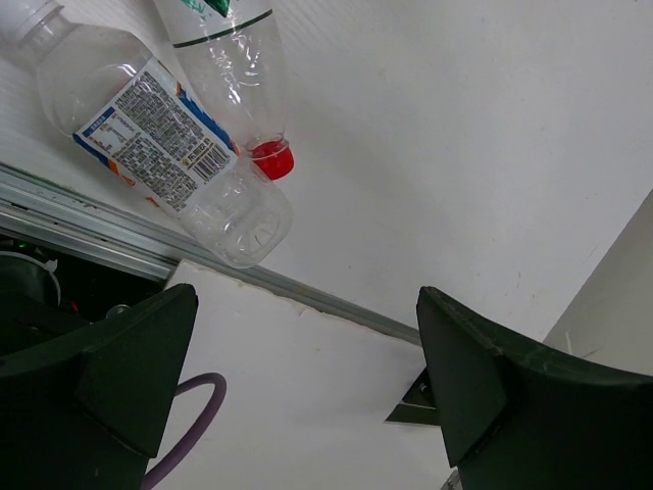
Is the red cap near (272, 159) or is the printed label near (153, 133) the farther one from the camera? Farther: the red cap
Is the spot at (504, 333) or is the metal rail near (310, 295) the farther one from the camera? Farther: the metal rail near (310, 295)
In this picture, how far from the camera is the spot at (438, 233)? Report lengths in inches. About 18.7 in from the camera.
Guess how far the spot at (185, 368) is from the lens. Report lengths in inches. Maybe 14.7 in.
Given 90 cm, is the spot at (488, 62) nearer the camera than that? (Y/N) Y
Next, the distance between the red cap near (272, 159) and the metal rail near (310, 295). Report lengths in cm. Around 17.4 cm.
